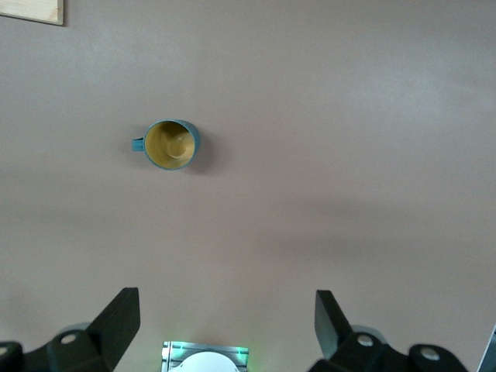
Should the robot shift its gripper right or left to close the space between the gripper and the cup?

Left

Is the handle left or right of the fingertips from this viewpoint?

Left

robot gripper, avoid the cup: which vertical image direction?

Down

